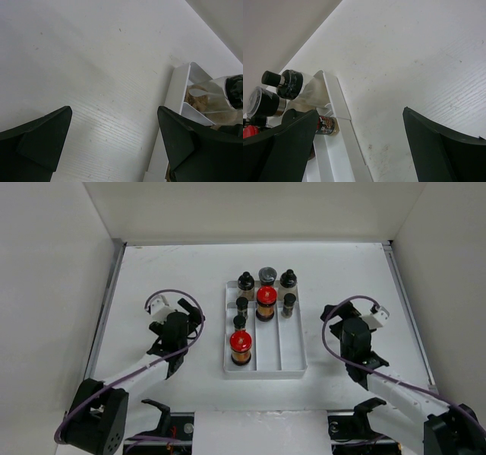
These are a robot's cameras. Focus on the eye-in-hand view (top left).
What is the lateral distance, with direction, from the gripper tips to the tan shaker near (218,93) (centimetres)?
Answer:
Something like 18 centimetres right.
